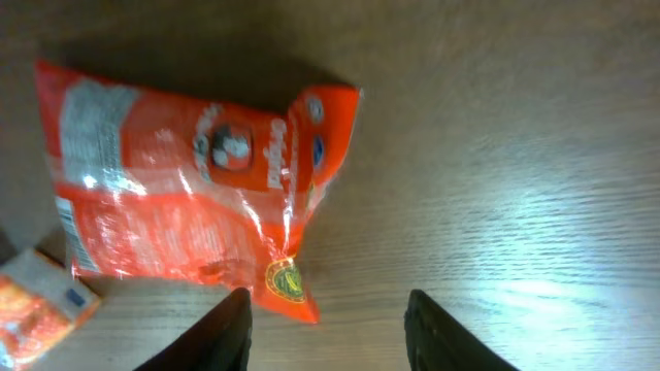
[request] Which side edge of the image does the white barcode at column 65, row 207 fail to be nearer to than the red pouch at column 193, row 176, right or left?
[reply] Right
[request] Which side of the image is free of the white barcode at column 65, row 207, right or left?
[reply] Right
